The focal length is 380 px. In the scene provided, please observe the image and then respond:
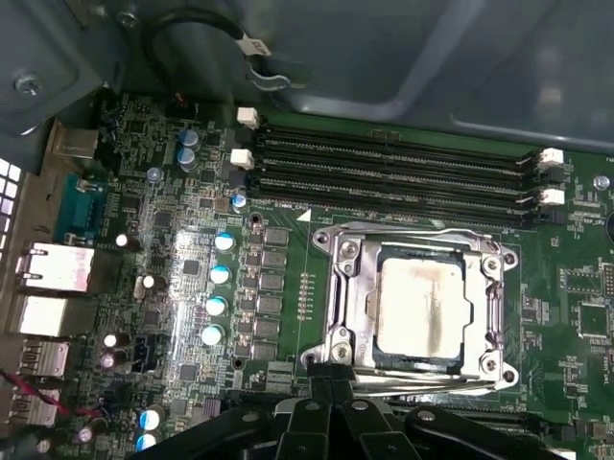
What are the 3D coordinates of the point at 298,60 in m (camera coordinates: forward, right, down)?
(0.161, -0.003, -0.074)

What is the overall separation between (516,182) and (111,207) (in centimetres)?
20.0

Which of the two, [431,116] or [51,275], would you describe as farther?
[431,116]

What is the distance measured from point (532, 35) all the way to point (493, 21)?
0.054ft

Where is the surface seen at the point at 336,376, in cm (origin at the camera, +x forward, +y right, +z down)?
(15.0, 1.2, 5.6)

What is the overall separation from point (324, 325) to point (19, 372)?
0.411ft

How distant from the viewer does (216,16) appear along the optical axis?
136 millimetres

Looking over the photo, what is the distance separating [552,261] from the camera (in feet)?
0.63

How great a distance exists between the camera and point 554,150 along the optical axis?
0.597ft

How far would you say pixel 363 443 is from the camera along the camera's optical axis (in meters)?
0.09

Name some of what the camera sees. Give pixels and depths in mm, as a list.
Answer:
- cpu (423, 304): 175 mm

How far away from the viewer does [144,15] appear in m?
0.14

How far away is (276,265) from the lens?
0.571ft

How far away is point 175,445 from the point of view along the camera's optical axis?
0.09 metres

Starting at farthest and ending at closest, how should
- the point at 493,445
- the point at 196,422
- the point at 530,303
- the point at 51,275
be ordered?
the point at 530,303 → the point at 196,422 → the point at 51,275 → the point at 493,445

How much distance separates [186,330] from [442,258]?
4.89 inches

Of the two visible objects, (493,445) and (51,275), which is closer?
(493,445)

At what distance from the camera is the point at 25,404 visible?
14.6 centimetres
